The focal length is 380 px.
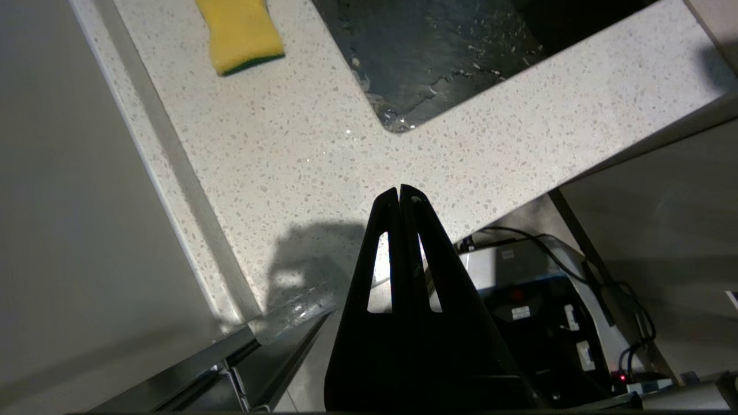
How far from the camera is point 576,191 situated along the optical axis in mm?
1025

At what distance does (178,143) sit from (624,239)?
40.75 inches

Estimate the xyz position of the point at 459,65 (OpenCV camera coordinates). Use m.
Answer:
(0.077, -0.129, 0.330)

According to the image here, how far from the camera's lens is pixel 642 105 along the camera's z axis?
322 mm

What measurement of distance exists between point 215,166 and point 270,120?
60mm

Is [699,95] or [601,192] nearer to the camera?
[699,95]

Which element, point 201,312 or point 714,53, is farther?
point 714,53

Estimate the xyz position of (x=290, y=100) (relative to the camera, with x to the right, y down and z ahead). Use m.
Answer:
(-0.069, -0.096, 0.318)

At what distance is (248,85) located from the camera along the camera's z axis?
32.0 centimetres

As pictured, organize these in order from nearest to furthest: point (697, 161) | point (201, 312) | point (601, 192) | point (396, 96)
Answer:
1. point (201, 312)
2. point (396, 96)
3. point (697, 161)
4. point (601, 192)

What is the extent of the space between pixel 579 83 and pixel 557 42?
1.98 inches

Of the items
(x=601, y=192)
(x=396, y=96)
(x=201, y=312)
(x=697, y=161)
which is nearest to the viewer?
(x=201, y=312)

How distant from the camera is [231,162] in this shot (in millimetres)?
311

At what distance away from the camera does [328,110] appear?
0.317 metres

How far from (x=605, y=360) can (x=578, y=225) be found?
1.233ft

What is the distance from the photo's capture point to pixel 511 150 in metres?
0.315

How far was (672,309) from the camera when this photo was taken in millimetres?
924

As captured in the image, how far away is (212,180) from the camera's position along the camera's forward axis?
0.309 metres

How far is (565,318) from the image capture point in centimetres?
99.3

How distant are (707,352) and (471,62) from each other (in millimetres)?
1022

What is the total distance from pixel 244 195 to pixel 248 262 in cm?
5.5

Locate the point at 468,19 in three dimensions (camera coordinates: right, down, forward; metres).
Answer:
(0.089, -0.176, 0.341)
